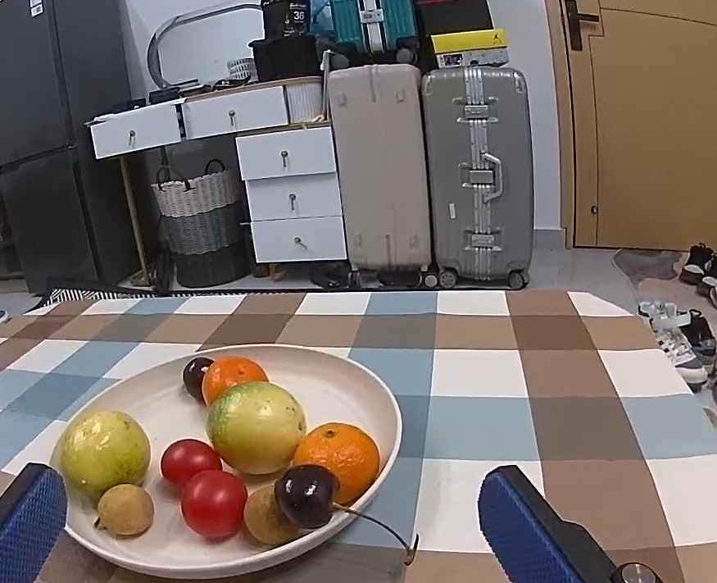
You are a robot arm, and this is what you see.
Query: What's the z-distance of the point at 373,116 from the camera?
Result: approx. 161.3 cm
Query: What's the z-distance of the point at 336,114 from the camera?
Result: approx. 163.0 cm
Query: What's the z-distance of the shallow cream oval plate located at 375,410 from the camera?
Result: approx. 28.7 cm
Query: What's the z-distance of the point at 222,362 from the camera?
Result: approx. 30.2 cm
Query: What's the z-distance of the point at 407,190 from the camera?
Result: approx. 169.7 cm
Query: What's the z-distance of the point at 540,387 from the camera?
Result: approx. 32.1 cm
